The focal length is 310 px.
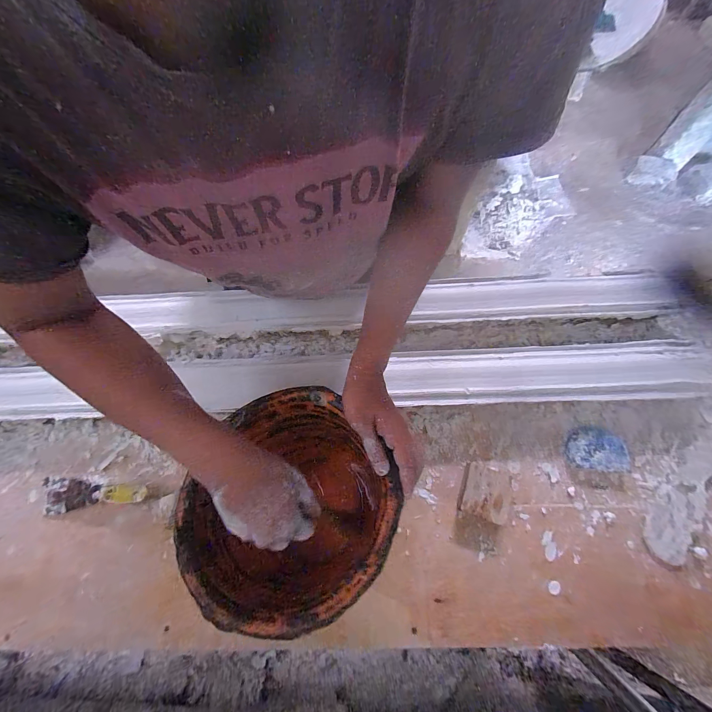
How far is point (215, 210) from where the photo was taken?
255 millimetres

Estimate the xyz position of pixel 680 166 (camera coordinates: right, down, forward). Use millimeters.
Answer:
(1927, -1126, 1865)

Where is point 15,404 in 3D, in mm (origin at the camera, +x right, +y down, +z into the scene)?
(-596, 85, 551)

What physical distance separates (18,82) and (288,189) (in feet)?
0.483

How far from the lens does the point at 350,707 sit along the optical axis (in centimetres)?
90.8

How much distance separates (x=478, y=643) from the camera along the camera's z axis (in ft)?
1.414

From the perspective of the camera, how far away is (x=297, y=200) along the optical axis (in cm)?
26.4

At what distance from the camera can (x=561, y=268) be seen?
1545 millimetres

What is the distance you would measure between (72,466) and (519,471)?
0.774m

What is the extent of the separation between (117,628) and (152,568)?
0.082 metres

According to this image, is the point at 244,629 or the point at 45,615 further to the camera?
the point at 45,615

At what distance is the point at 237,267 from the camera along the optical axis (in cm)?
35.8

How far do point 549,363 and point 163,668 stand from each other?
1.447 meters

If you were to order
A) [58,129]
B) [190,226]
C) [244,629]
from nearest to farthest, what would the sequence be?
1. [58,129]
2. [190,226]
3. [244,629]

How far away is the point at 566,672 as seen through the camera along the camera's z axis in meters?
0.983

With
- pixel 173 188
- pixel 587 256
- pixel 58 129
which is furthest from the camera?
pixel 587 256

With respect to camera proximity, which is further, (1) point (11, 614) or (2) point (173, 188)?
(1) point (11, 614)

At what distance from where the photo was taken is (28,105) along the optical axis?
15.8cm

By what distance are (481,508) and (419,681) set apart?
0.905m

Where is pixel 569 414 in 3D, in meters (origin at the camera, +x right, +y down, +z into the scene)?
(0.369, 0.102, 0.544)

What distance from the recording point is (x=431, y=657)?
999 millimetres

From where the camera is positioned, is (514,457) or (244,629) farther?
(514,457)

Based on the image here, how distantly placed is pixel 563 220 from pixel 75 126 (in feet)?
6.765
